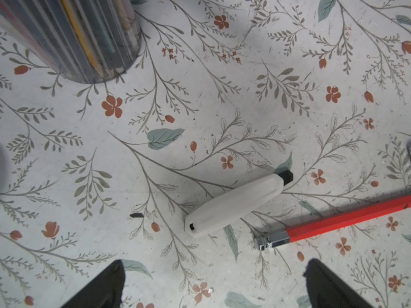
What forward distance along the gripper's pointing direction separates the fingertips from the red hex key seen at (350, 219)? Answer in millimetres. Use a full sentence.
Moving straight along its axis, the tool tip reaches the level of the red hex key seen at (350, 219) after 60 mm.
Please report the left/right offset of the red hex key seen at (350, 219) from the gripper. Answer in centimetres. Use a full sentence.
The TCP must translate sideways to align with the red hex key seen at (350, 219), by 11.9 cm right.
